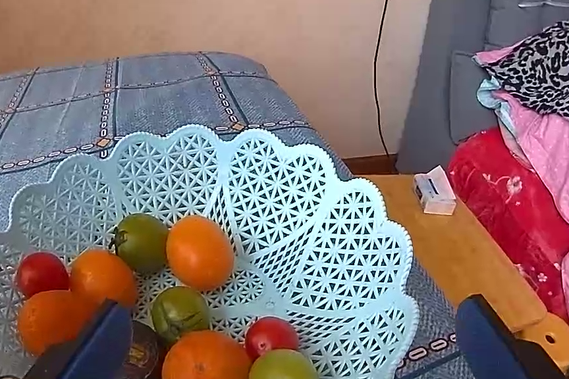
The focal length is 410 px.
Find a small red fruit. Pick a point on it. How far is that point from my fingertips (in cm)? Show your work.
Where the fingertips would meet: pixel (296, 297), depth ≈ 12.9 cm
Small red fruit: pixel (269, 334), depth ≈ 17.0 cm
Ahead = object depth - fingertip depth = 17.0 - 12.9 = 4.1 cm
Right of the fingertips ≈ -1.1 cm
Down from the fingertips ≈ 2.9 cm
Straight-line distance = √(ahead² + right² + down²) = √(4.1² + (-1.1)² + 2.9²) = 5.1 cm
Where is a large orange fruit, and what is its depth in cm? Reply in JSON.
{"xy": [207, 367], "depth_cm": 14.7}
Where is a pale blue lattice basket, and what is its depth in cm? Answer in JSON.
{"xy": [321, 254], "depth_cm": 21.9}
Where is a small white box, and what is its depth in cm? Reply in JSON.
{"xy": [434, 192], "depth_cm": 104.9}
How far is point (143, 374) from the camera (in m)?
0.152
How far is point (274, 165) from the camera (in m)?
0.247
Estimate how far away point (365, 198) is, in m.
0.207
